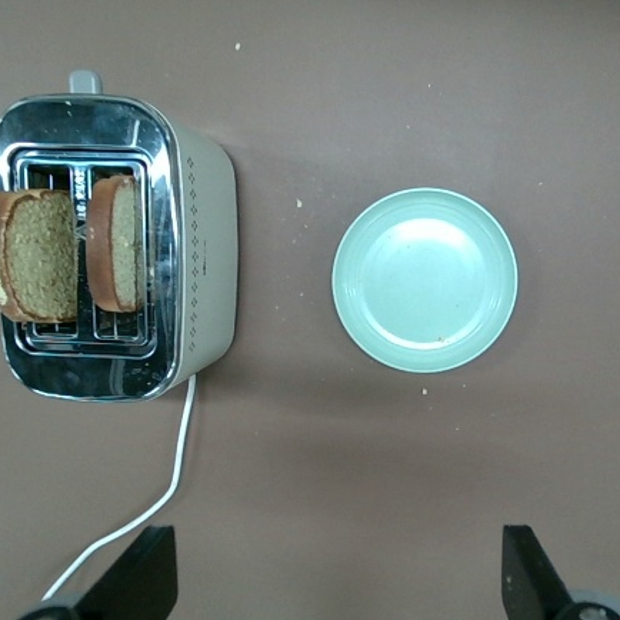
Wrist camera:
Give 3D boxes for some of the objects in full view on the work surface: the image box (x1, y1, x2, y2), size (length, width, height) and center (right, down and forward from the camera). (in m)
mint green plate: [331, 189, 517, 373]; [0.193, 0.192, 0.019]; [0.123, -0.031, 0.599] m

